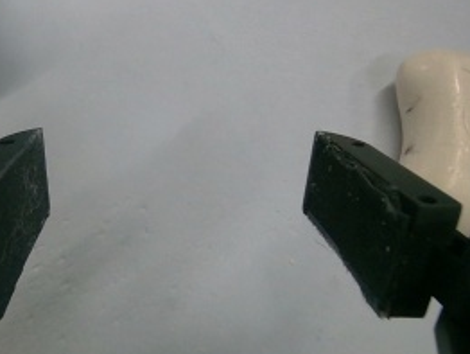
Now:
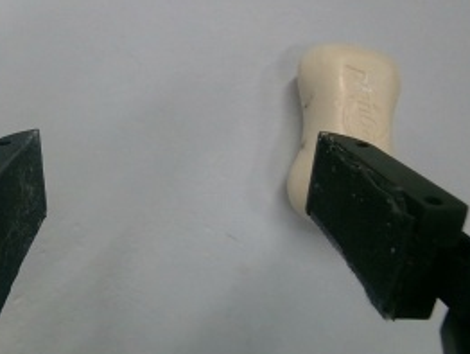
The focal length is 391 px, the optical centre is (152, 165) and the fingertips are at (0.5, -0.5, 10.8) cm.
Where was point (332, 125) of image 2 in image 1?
[449, 127]
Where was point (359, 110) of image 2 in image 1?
out of view
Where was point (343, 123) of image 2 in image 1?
[464, 126]
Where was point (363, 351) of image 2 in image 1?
out of view
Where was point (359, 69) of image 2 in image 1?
out of view
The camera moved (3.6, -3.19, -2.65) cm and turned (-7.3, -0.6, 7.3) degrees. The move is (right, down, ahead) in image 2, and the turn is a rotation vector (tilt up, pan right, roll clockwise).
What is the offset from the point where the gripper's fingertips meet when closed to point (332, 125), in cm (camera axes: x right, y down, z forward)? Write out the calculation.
Same point in image 1: (449, 127)
Lens distortion: small
Corrected for the turn = (449, 127) rotated by (7.3, 0.6, -7.3) degrees = (453, 36)
Parallax in x = 453 - 332 = 121 px
Pixels from centre = 453 - 152 = 301 px
Depth = (focal length × move right - pixels from centre × move ahead) / parallax = (391 × 3.6 - 301 × (-2.65)) / 121 = (1407.6 - (-797.65)) / 121 = 2205.25 / 121 = 18.2 cm
Right of the camera = (x - centre x) × depth / focal length = (332 - 152) × 18.2 / 391 = 8.4 cm
Down from the camera = (y - centre y) × depth / focal length = (125 - 165) × 18.2 / 391 = -1.9 cm
From the fingertips = (right, down, depth) - fingertips = (8.4, -1.9, 18.2) - (0.5, -0.5, 10.8) = (7.9, -1.4, 7.4) cm
Between the fingers? no
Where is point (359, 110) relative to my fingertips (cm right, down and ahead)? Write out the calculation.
Same point in image 1: out of view, so can't triangulate
Depth ≈ 17.8 cm
Right of the camera = (x - centre x) × depth / focal length = (359 - 152) × 17.8 / 391 = 9.4 cm
Down from the camera = (y - centre y) × depth / focal length = (110 - 165) × 17.8 / 391 = -2.5 cm
From the fingertips = (right, down, depth) - fingertips = (9.4, -2.5, 17.8) - (0.5, -0.5, 10.8) = (8.9, -2.0, 7.0) cm
Between the fingers? no
